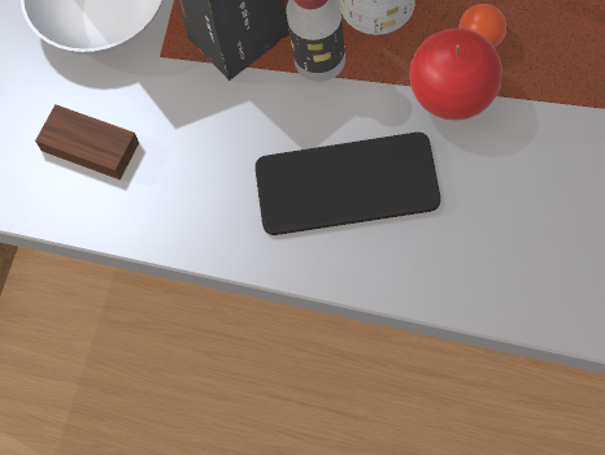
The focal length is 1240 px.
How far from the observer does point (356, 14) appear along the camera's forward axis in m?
1.063

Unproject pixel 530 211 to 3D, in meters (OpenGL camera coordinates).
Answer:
(0.185, 0.013, -1.014)

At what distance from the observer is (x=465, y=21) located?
1048mm

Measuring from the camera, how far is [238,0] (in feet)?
3.262

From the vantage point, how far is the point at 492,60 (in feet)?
3.287

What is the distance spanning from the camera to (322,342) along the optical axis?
71.56 inches

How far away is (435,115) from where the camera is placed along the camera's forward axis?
1.025 meters

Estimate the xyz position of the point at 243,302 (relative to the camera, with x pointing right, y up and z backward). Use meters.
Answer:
(-0.088, -0.111, -1.851)

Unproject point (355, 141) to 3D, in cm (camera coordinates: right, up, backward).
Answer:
(4.5, 7.3, -105.1)

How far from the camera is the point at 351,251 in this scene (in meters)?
1.012

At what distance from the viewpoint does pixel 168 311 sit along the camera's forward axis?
185.5 cm

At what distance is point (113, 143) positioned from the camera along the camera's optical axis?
1.045m
